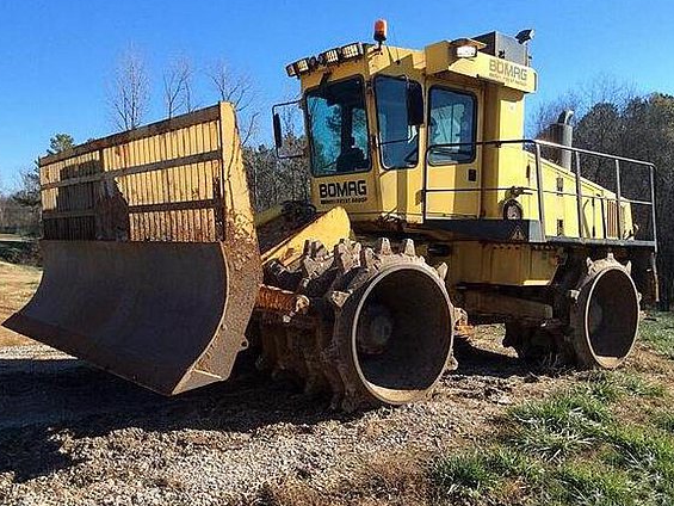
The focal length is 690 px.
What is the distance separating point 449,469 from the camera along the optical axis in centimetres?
464

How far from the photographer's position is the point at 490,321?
8.34 m

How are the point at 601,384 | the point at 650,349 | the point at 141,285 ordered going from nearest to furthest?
the point at 141,285 → the point at 601,384 → the point at 650,349

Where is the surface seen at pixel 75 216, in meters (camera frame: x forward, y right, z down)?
(6.97, -2.61, -0.36)

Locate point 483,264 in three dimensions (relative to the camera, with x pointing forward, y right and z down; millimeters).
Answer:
(7903, 1675, 129)

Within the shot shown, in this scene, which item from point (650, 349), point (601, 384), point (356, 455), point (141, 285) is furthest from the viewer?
point (650, 349)

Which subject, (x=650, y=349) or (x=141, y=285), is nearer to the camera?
(x=141, y=285)

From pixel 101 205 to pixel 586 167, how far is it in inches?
1090

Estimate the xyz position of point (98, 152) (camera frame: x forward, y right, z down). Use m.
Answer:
(6.51, -2.23, -0.94)

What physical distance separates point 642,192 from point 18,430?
34.0 m

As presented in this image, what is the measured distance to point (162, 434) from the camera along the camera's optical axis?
5.32m

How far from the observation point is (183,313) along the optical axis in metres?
5.31

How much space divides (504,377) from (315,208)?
2831 mm

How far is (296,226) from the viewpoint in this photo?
22.2 feet

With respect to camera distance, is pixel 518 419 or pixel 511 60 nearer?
pixel 518 419

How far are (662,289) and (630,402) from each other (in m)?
32.1

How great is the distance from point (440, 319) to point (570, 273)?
115 inches

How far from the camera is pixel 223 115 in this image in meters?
5.07

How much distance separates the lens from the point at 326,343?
17.9ft

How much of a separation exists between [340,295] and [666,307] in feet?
112

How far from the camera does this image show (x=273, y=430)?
5.43 m

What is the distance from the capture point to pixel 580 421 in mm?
5778

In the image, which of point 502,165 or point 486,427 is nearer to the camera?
point 486,427
